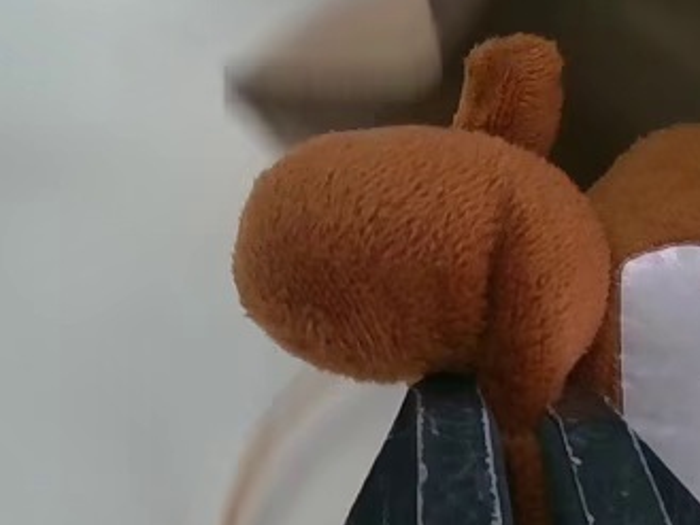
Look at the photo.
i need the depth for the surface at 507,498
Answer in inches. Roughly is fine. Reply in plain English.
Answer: The estimated depth of the surface at 507,498 from the camera is 3 inches.
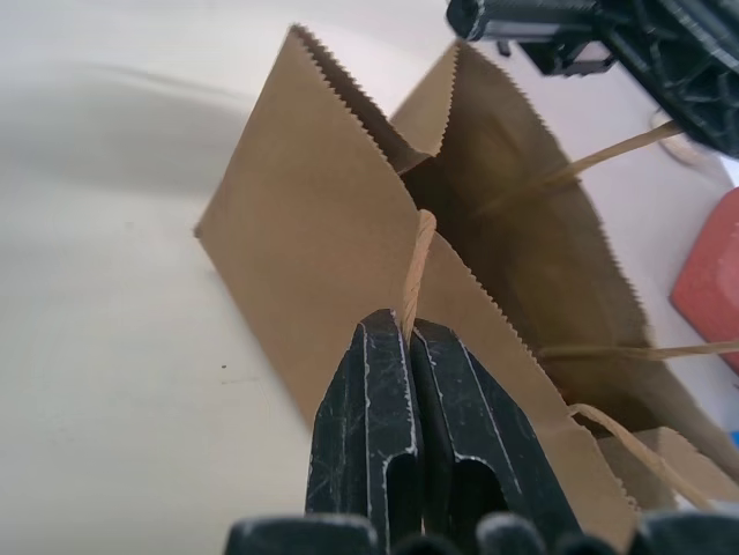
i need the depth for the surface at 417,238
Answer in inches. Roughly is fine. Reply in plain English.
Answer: The estimated depth of the surface at 417,238 from the camera is 4 inches.
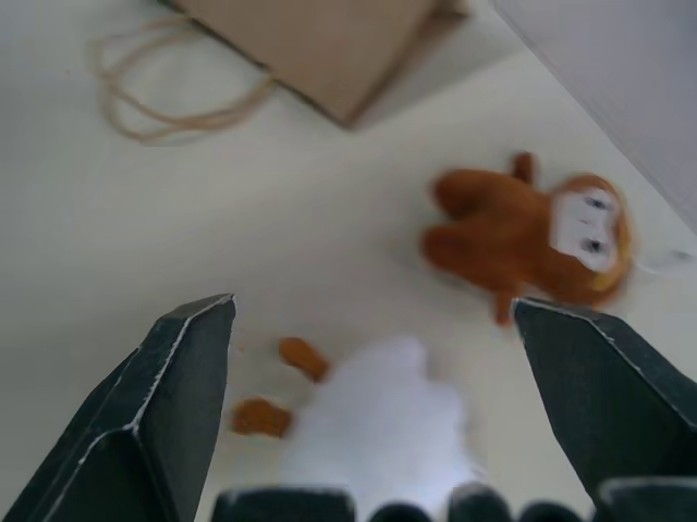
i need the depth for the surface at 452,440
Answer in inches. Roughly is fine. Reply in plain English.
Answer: The estimated depth of the surface at 452,440 from the camera is 7 inches.
